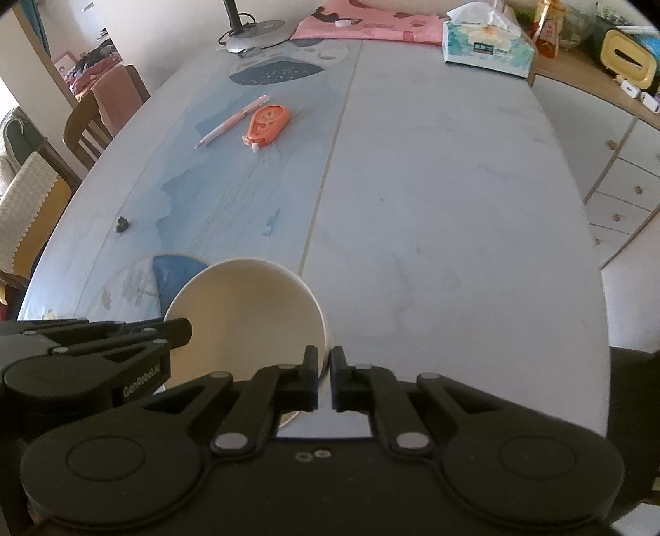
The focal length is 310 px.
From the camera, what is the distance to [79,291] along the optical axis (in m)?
0.32

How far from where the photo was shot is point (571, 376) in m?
0.20

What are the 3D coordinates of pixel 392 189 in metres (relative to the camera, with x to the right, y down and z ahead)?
(0.072, -0.097, 0.309)

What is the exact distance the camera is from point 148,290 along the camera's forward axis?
301mm

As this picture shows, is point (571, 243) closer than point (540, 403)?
No

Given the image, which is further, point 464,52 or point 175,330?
point 464,52

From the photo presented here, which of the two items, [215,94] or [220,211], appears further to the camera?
[215,94]

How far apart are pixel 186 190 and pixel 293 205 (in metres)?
0.16

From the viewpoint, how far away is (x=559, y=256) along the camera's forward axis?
0.25 m

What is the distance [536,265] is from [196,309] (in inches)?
11.72

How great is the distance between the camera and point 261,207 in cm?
32.4

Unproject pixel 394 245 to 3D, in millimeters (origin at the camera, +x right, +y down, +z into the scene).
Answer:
(65, -33, 280)

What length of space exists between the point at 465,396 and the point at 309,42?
0.73 meters

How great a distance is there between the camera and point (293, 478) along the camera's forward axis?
47mm

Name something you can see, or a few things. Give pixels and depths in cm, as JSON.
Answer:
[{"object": "orange tape dispenser", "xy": [267, 124], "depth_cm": 37.0}]

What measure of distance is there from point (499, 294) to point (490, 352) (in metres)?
0.05

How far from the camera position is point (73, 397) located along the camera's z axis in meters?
0.07

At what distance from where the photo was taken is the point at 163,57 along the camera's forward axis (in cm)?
79.1
